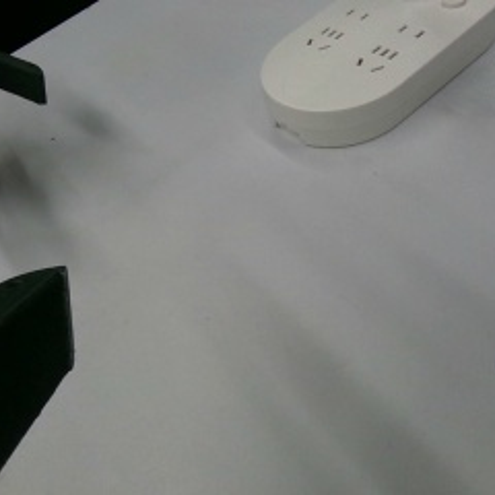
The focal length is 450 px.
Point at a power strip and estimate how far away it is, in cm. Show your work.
Location: (353, 71)
Endpoints: (262, 73), (456, 73)
Size in the image = 456 − 262 = 194 px
Physical size ≈ 12.1 cm
Distance = focal length × physical size ÷ size in the image = 450 × 12.1 ÷ 194 = 28.1 cm
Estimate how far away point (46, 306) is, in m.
0.083
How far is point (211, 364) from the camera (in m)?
0.221
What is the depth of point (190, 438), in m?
0.203
